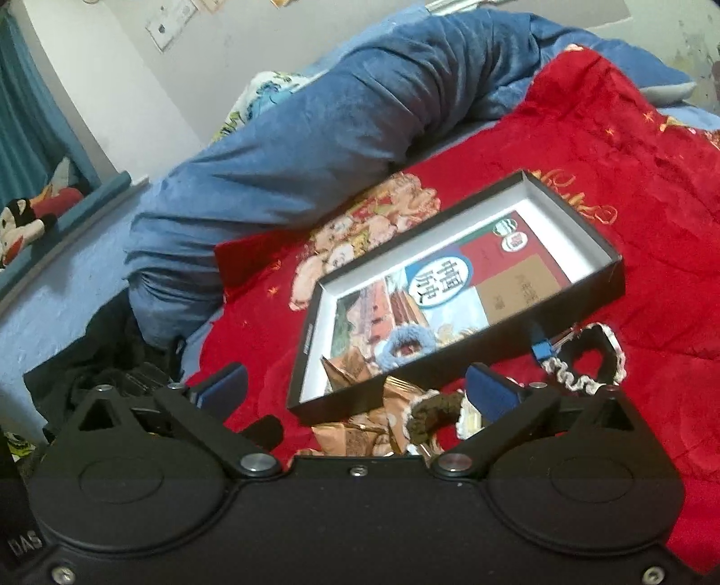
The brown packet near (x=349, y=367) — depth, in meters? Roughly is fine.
0.30 m
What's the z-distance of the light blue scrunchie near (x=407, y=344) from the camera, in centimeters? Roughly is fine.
31 cm
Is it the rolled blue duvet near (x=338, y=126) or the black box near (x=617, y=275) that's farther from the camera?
the rolled blue duvet
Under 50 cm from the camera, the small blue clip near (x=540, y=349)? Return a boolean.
true
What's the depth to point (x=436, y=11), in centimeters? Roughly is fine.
82 cm
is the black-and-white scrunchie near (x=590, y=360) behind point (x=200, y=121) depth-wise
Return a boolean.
false
